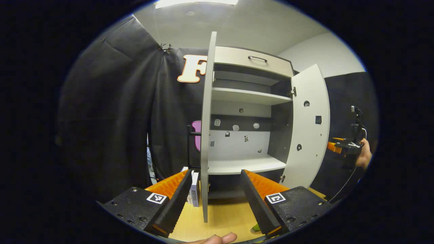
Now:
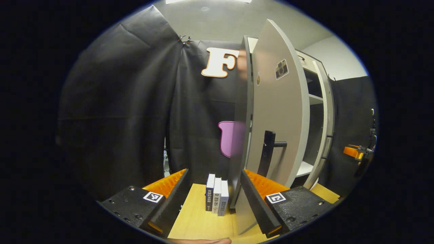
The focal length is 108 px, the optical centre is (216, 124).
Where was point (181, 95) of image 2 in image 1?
[160, 99]
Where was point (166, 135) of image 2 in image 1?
[148, 134]
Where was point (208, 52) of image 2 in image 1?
[184, 59]
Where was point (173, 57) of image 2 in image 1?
[154, 65]
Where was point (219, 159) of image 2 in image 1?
[194, 154]
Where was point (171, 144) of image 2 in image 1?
[152, 141]
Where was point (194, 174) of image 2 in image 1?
[173, 167]
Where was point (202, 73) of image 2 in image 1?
[178, 79]
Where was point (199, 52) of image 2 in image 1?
[177, 59]
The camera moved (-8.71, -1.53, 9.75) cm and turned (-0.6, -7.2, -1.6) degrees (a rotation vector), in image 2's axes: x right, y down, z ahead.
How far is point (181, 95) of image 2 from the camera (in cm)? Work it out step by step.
In image 1: (160, 99)
Lens distortion: too large to triangulate
Depth ≈ 61.9 cm
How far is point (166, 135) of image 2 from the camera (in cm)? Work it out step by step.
In image 1: (148, 134)
Lens distortion: too large to triangulate
Depth ≈ 60.7 cm
